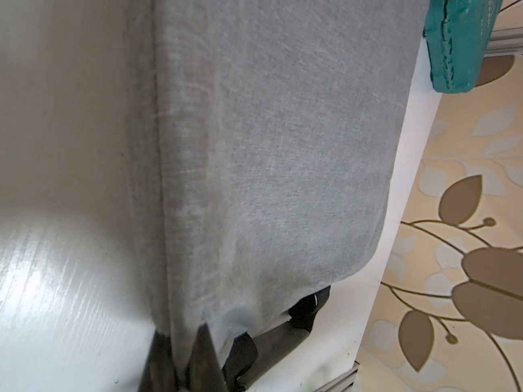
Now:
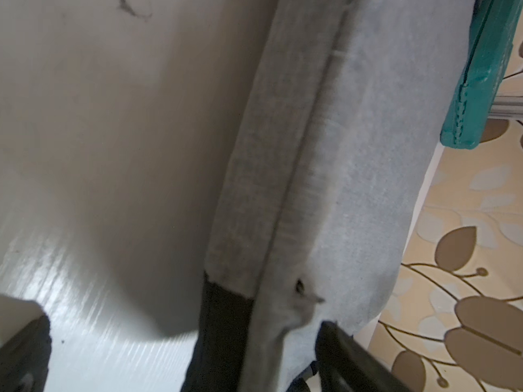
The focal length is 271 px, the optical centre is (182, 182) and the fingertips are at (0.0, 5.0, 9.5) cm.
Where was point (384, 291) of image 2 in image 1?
[356, 251]
